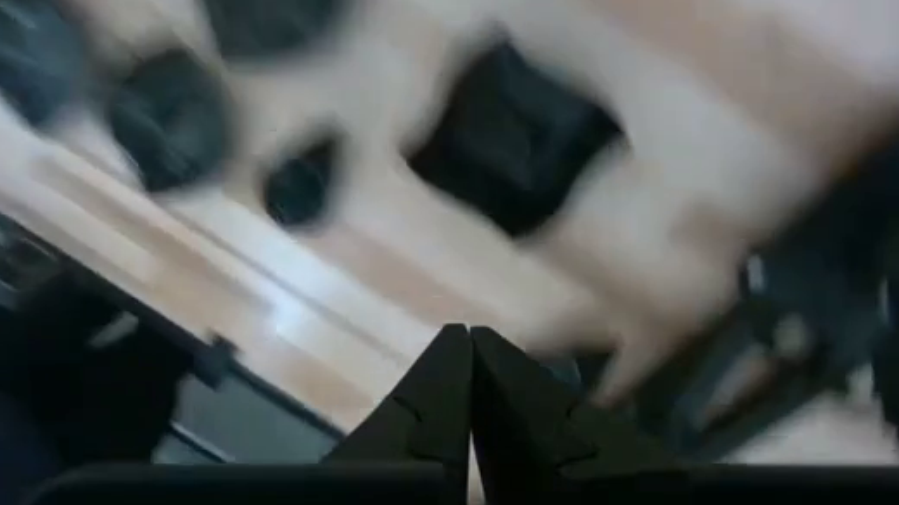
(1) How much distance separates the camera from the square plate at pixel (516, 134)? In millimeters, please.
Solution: 301 mm
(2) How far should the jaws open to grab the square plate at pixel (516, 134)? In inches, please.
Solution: 3.2 in
